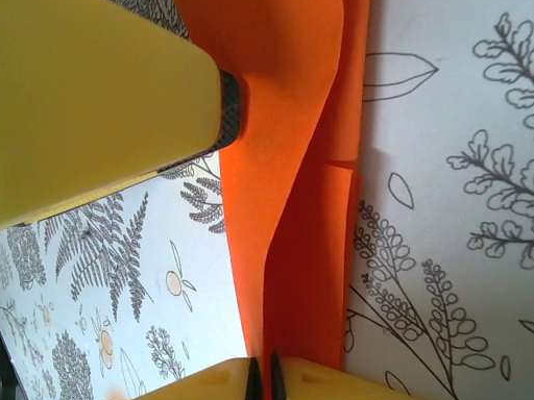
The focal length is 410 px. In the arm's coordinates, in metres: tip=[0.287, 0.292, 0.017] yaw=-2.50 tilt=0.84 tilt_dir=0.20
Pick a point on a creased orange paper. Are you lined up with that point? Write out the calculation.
Creased orange paper: pixel (284, 30)
Where the gripper would land, going straight down: (265, 375)
Offset right in the image ≈ 0.007 m
Offset up in the image ≈ 0.073 m
Image right, in the arm's axes = (cos(yaw), sin(yaw)) = (cos(-2.50), sin(-2.50)) = (-0.801, -0.598)
Image up, in the arm's axes = (-sin(yaw), cos(yaw)) = (0.598, -0.801)
Move = offset right * image right + offset up * image up = 0.007 * (-0.801, -0.598) + 0.073 * (0.598, -0.801) = (0.038, -0.063) m
Target = tip + move = (0.287, 0.292) + (0.038, -0.063) = (0.325, 0.229) m
Length of the move = sqrt(0.038^2 + (-0.063)^2) = 0.074 m
Lined up (within 0.02 m)? 0.074 >= 0.02, so no
